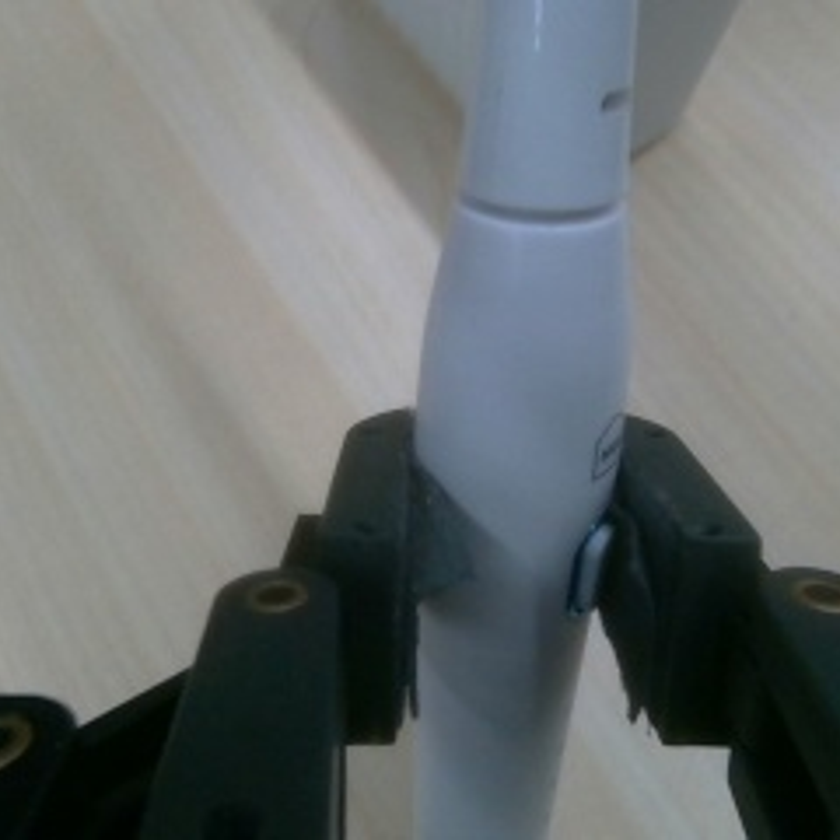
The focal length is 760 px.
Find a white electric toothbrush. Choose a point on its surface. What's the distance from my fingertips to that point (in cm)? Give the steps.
Where the fingertips would meet: pixel (492, 478), depth ~ 11.2 cm
White electric toothbrush: pixel (523, 376), depth ~ 8.0 cm
Ahead = object depth - fingertip depth = 8.0 - 11.2 = -3.2 cm
Right of the fingertips ~ 0.1 cm
Down from the fingertips ~ -1.3 cm
Straight-line distance = sqrt(ahead**2 + right**2 + down**2) = sqrt((-3.2)**2 + 0.1**2 + (-1.3)**2) = 3.5 cm
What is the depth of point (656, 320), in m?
0.236
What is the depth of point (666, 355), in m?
0.233
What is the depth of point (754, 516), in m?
0.218
